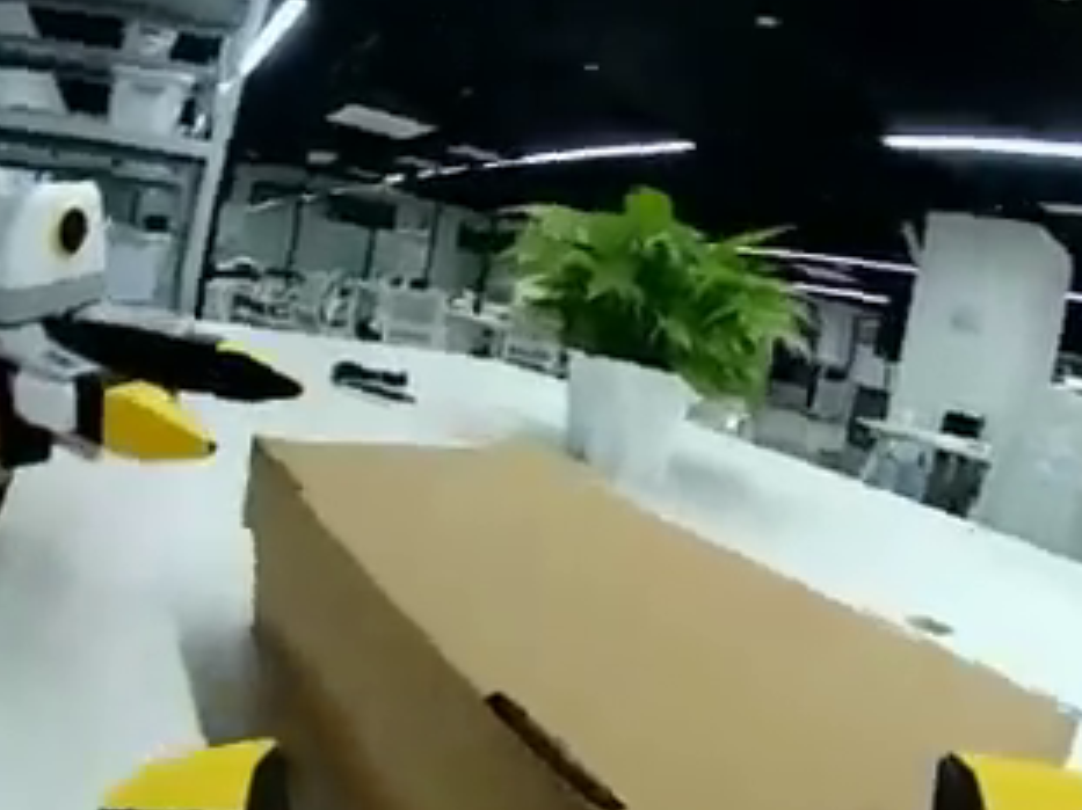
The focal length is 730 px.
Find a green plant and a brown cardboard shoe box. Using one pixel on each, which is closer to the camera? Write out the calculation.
Green plant: pixel (634, 286), depth ≈ 79.7 cm
Brown cardboard shoe box: pixel (634, 763), depth ≈ 12.6 cm
Compare the depths: 12.6 < 79.7
Answer: brown cardboard shoe box
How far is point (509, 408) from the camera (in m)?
1.176
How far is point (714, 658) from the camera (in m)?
0.180
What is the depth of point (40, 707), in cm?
20.6
